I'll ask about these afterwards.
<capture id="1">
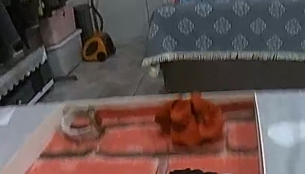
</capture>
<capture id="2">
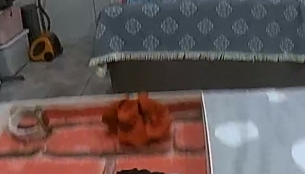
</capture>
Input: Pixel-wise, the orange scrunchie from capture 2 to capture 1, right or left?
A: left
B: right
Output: B
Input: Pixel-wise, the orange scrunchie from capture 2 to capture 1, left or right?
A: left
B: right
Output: B
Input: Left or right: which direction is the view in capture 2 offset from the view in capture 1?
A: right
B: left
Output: A
